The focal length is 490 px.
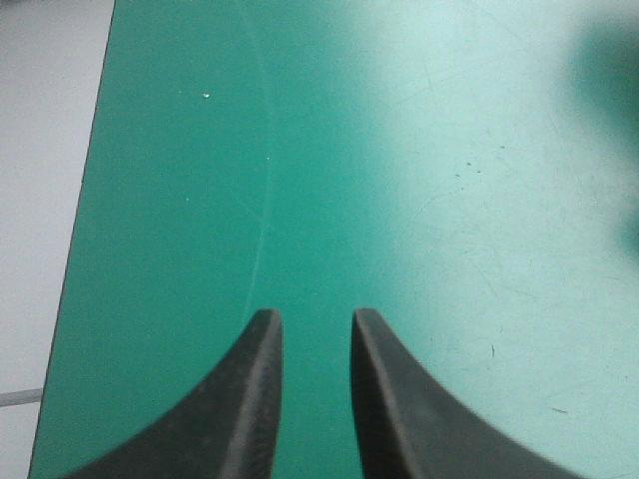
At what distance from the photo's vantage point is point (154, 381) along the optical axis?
38.4 centimetres

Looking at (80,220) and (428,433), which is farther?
(80,220)

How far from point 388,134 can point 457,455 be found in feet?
1.264

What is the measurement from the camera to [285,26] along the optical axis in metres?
0.520

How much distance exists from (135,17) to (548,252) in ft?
1.682

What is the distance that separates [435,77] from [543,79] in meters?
0.088

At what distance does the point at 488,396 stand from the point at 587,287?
0.332ft

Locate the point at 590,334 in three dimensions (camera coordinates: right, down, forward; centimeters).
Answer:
(18.0, 7.9, 32.7)

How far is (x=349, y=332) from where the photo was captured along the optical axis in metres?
0.364

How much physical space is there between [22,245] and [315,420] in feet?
1.074

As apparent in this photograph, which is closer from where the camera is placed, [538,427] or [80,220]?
[538,427]

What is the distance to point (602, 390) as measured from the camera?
0.312 metres

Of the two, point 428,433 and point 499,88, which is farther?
point 499,88

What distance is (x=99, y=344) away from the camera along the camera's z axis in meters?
0.409

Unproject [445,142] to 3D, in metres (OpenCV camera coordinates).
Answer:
(0.109, -0.061, 0.415)

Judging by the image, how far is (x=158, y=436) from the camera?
6.8 centimetres

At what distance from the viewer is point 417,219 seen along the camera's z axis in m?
0.391

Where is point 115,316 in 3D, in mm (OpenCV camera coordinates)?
(-168, 86, 417)

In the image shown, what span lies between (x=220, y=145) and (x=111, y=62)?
195 millimetres

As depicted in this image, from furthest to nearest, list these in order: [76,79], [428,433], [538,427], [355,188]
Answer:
[76,79] → [355,188] → [538,427] → [428,433]

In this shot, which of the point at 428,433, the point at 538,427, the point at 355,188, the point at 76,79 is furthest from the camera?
the point at 76,79

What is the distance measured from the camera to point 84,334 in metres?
0.416

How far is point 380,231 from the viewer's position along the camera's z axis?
394 mm
